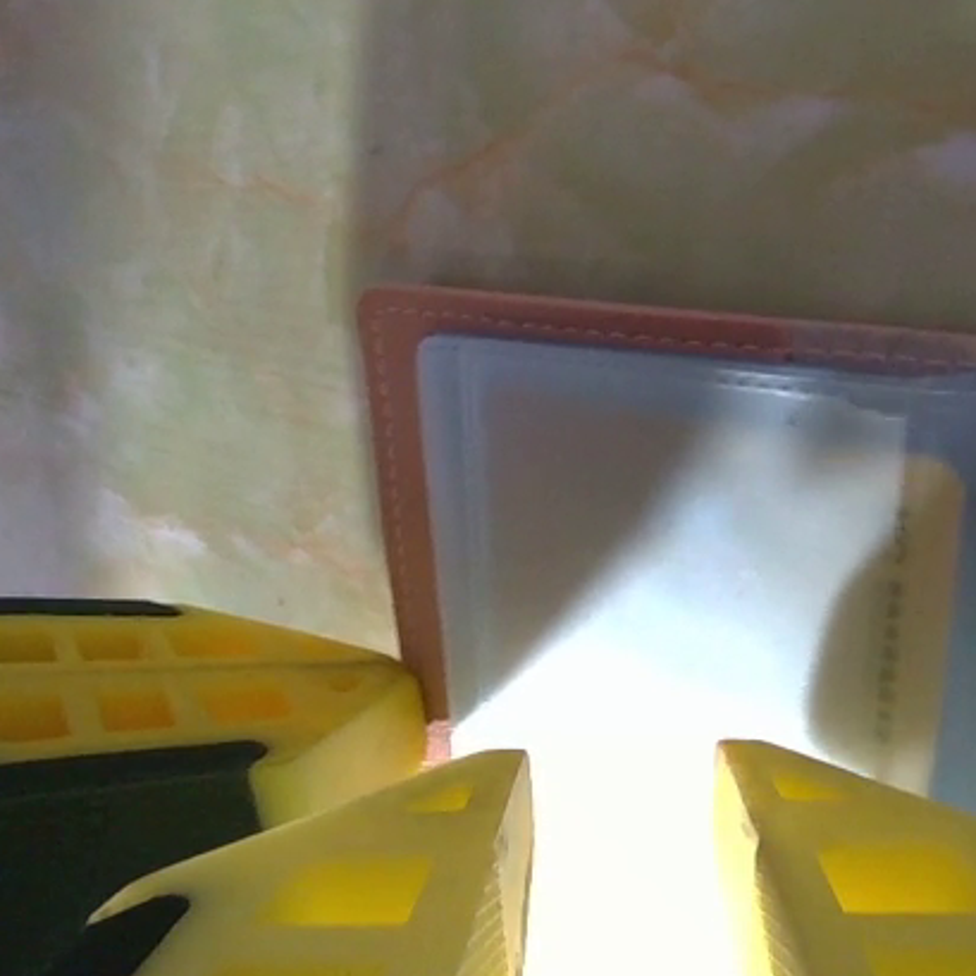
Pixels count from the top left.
depth of the glare-washed pocket near (647,542)	108 millimetres
shift to point the gripper at the glare-washed pocket near (647,542)	Right: 3 millimetres, up: 15 millimetres
